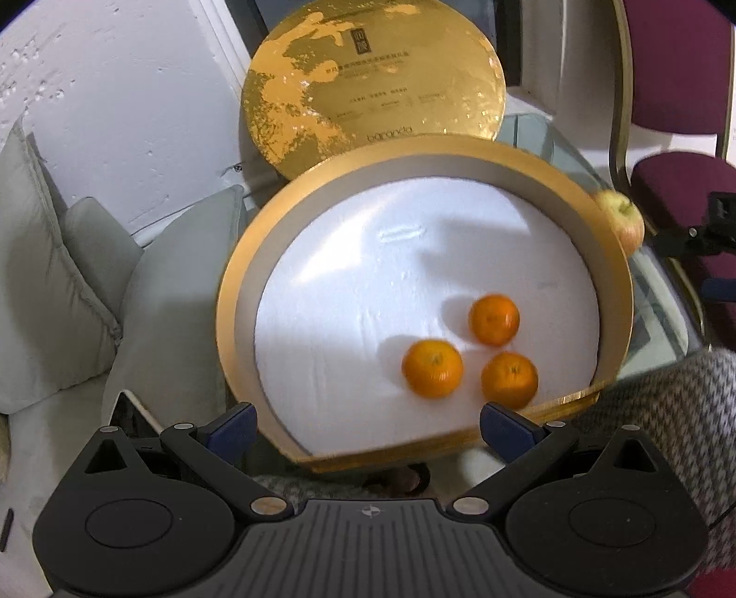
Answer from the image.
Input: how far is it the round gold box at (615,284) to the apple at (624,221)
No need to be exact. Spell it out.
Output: eight centimetres
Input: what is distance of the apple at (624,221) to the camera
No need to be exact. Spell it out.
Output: twenty-six centimetres
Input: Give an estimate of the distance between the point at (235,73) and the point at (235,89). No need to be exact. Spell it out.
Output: three centimetres
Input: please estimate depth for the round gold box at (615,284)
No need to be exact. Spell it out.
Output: twenty-three centimetres
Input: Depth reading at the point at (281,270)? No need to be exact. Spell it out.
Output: thirty-seven centimetres
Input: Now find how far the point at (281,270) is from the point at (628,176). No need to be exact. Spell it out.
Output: fifty-four centimetres
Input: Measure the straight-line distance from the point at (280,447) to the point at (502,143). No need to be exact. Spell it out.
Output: thirty-four centimetres
